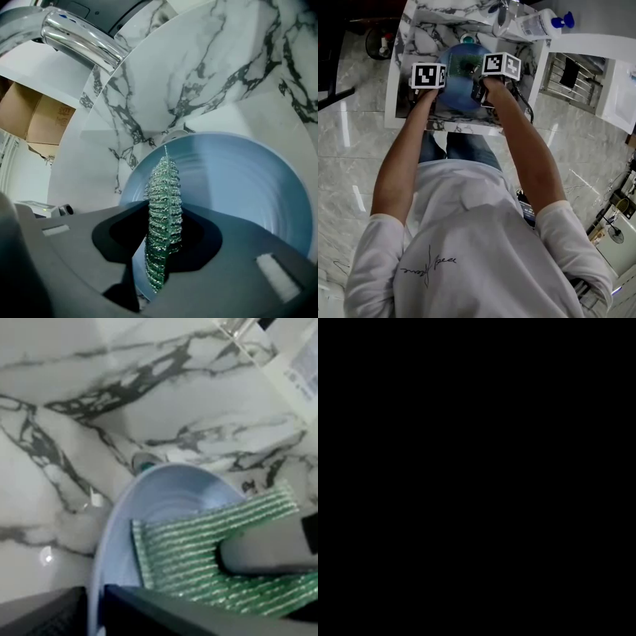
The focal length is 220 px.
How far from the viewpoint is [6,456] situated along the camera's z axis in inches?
4.58

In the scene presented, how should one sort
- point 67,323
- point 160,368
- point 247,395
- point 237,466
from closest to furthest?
1. point 67,323
2. point 160,368
3. point 247,395
4. point 237,466

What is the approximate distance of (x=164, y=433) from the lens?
9.21 inches

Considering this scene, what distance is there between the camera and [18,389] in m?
0.14

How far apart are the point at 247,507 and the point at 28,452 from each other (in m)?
0.16

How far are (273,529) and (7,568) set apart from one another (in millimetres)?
146

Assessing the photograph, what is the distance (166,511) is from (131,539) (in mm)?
41

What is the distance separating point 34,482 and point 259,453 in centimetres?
28.9

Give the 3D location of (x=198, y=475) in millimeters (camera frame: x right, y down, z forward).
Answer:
(34, -1, 197)

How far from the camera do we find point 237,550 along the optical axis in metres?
0.14

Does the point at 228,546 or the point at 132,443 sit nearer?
the point at 228,546

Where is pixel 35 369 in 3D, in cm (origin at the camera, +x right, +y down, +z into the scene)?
(-8.9, -8.5, 13.8)

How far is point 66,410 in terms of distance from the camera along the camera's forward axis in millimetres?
176

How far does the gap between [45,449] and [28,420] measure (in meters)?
0.03

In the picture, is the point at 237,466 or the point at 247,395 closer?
the point at 247,395

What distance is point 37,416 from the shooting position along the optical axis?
15.5 centimetres

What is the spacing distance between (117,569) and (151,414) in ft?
0.47

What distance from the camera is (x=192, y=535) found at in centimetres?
15.4

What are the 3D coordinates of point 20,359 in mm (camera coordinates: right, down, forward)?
(-96, -90, 128)

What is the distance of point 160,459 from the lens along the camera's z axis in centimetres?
24.6

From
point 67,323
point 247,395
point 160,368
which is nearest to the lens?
point 67,323

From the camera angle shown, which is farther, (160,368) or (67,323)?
(160,368)

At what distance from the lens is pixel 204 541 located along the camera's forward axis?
0.15 metres
